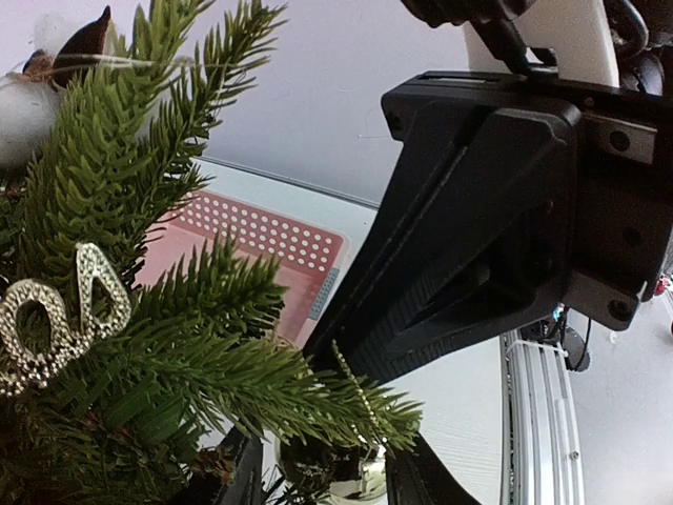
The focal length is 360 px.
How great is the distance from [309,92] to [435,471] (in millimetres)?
630

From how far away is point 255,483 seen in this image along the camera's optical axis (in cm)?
7.9

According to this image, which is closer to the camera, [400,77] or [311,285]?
[311,285]

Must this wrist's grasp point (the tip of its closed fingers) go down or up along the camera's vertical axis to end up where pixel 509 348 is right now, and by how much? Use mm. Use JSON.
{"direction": "down", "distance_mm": 92}

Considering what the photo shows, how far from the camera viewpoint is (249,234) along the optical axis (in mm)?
485

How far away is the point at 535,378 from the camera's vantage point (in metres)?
0.41

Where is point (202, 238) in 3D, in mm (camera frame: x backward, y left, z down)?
(-510, 184, -13)

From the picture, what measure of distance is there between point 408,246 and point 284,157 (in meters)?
0.65

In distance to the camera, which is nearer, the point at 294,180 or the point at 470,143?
the point at 470,143

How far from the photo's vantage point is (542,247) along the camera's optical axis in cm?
9.0

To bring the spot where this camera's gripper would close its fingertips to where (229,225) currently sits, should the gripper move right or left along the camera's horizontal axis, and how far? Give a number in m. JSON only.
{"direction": "left", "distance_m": 0.135}

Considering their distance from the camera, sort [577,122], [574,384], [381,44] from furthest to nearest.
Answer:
[381,44], [574,384], [577,122]

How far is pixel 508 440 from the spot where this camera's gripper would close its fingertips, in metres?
0.38

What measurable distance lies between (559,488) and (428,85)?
1.458 ft

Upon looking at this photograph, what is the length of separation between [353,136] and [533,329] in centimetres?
45.1

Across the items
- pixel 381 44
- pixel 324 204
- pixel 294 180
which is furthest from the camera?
pixel 294 180

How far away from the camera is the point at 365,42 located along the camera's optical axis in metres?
0.53

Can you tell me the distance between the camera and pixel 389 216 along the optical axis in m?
0.09

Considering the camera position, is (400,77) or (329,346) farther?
(400,77)

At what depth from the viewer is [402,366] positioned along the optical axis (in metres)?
0.09

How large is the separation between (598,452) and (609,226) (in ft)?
1.52

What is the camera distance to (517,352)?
0.44m

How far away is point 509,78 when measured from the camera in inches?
3.71

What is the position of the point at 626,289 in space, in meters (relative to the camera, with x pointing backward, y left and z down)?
(-0.078, -0.086, 0.012)

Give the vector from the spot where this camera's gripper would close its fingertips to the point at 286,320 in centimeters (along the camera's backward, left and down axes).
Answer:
(-33.9, 4.9, 3.7)

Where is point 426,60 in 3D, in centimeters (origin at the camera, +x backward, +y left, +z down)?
(-52.2, -16.4, -30.7)

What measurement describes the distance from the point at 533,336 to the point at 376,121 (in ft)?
1.45
